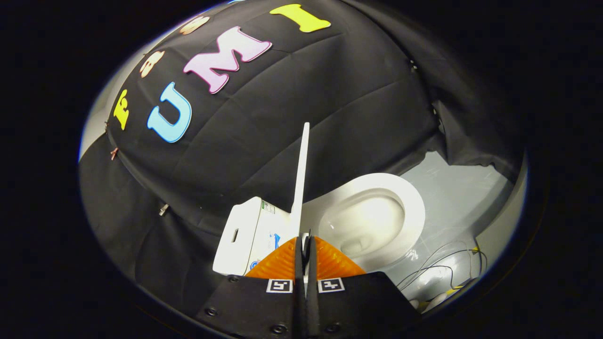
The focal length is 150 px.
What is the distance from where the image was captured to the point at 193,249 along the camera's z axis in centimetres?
83.3

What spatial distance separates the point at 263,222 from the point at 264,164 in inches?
14.42

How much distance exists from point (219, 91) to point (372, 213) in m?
0.86

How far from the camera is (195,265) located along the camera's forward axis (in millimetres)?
756

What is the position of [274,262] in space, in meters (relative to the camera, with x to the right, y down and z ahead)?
(-0.023, 0.073, 0.096)

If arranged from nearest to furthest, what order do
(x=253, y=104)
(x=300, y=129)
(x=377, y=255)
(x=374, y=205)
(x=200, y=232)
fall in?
(x=377, y=255) → (x=374, y=205) → (x=253, y=104) → (x=300, y=129) → (x=200, y=232)

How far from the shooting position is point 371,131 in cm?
70.7

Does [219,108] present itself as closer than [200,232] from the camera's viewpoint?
Yes

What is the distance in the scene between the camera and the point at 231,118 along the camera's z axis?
59.4 cm

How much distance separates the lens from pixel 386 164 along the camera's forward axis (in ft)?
2.75

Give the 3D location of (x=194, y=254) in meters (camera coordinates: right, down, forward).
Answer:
(-0.863, 0.701, 0.816)

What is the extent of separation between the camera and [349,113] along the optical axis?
642 mm

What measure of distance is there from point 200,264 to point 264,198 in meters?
0.88

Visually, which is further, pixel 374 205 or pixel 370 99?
pixel 370 99

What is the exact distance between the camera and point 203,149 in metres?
0.66

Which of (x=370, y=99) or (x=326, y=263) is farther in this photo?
(x=370, y=99)

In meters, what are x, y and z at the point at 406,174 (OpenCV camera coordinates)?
(0.647, -0.007, 0.840)

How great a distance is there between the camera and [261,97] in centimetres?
55.9

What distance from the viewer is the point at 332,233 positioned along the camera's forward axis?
556mm

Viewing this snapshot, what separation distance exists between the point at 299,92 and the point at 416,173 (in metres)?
0.85

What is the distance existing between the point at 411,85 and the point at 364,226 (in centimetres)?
85.8

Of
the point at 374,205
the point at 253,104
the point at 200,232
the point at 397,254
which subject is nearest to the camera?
the point at 397,254

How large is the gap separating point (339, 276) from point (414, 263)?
665mm
